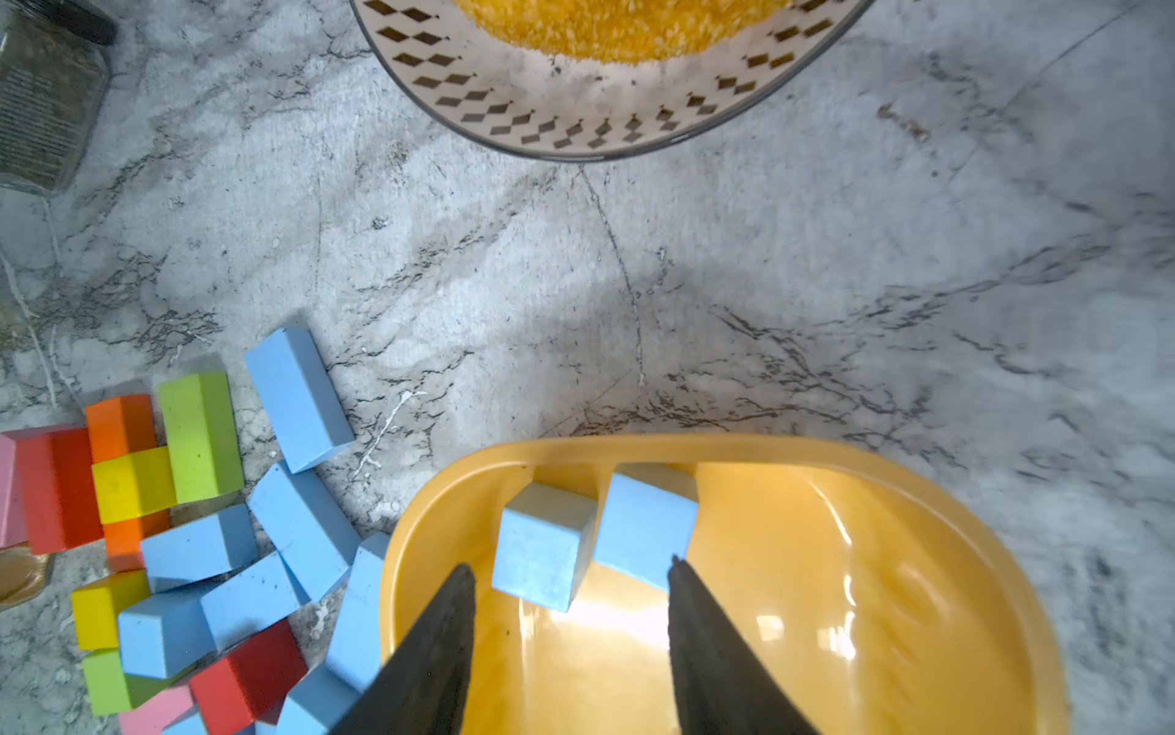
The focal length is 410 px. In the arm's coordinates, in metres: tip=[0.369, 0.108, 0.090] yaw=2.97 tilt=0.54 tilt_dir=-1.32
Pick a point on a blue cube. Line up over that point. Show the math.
Blue cube: pixel (650, 503)
Where the gripper would land: (608, 519)
Offset right in the picture ≈ 0.014 m
Offset up in the picture ≈ 0.006 m
Picture right, in the arm's axes = (cos(yaw), sin(yaw)) = (cos(2.97), sin(2.97)) = (-0.985, 0.171)
Picture up, in the arm's axes = (-sin(yaw), cos(yaw)) = (-0.171, -0.985)
Move = offset right * picture right + offset up * picture up = 0.014 * (-0.985, 0.171) + 0.006 * (-0.171, -0.985) = (-0.015, -0.004) m
Target = tip + move = (0.369, 0.108) + (-0.015, -0.004) = (0.354, 0.104) m
Length of the move = sqrt((-0.015)^2 + (-0.004)^2) = 0.016 m
Lined up before the move (within 0.02 m)? 0.016 < 0.02, so yes
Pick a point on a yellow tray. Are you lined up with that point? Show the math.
Yellow tray: pixel (883, 606)
Where the gripper would land: (608, 519)
Offset right in the picture ≈ 0.091 m
Offset up in the picture ≈ -0.025 m
Picture right, in the arm's axes = (cos(yaw), sin(yaw)) = (cos(2.97), sin(2.97)) = (-0.985, 0.171)
Picture up, in the arm's axes = (-sin(yaw), cos(yaw)) = (-0.171, -0.985)
Move = offset right * picture right + offset up * picture up = 0.091 * (-0.985, 0.171) + (-0.025) * (-0.171, -0.985) = (-0.085, 0.040) m
Target = tip + move = (0.369, 0.108) + (-0.085, 0.040) = (0.284, 0.148) m
Length of the move = sqrt((-0.085)^2 + 0.040^2) = 0.094 m
Lined up (within 0.02 m)? 0.094 >= 0.02, so no
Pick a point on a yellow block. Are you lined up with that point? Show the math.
Yellow block: pixel (132, 481)
Where the gripper would land: (608, 519)
Offset right in the picture ≈ -0.241 m
Offset up in the picture ≈ -0.006 m (measured in the arm's xy plane; from this camera angle, the point appears above the landing spot)
Picture right, in the arm's axes = (cos(yaw), sin(yaw)) = (cos(2.97), sin(2.97)) = (-0.985, 0.171)
Picture up, in the arm's axes = (-sin(yaw), cos(yaw)) = (-0.171, -0.985)
Move = offset right * picture right + offset up * picture up = -0.241 * (-0.985, 0.171) + (-0.006) * (-0.171, -0.985) = (0.238, -0.035) m
Target = tip + move = (0.369, 0.108) + (0.238, -0.035) = (0.607, 0.073) m
Length of the move = sqrt(0.238^2 + (-0.035)^2) = 0.241 m
Lined up (within 0.02 m)? 0.241 >= 0.02, so no
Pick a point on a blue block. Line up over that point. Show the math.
Blue block: pixel (299, 399)
Where the gripper would land: (608, 519)
Offset right in the picture ≈ -0.152 m
Offset up in the picture ≈ 0.033 m
Picture right, in the arm's axes = (cos(yaw), sin(yaw)) = (cos(2.97), sin(2.97)) = (-0.985, 0.171)
Picture up, in the arm's axes = (-sin(yaw), cos(yaw)) = (-0.171, -0.985)
Move = offset right * picture right + offset up * picture up = -0.152 * (-0.985, 0.171) + 0.033 * (-0.171, -0.985) = (0.144, -0.058) m
Target = tip + move = (0.369, 0.108) + (0.144, -0.058) = (0.513, 0.050) m
Length of the move = sqrt(0.144^2 + (-0.058)^2) = 0.155 m
Lined up before the move (within 0.02 m)? 0.155 >= 0.02, so no
